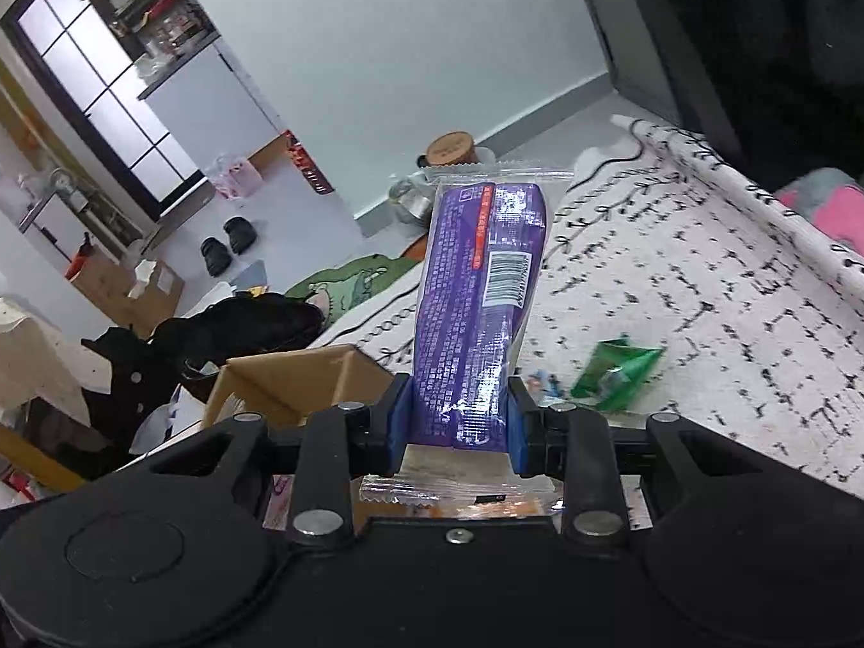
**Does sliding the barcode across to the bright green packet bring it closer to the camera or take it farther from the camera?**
Farther.

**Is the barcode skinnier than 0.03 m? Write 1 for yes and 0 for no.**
1

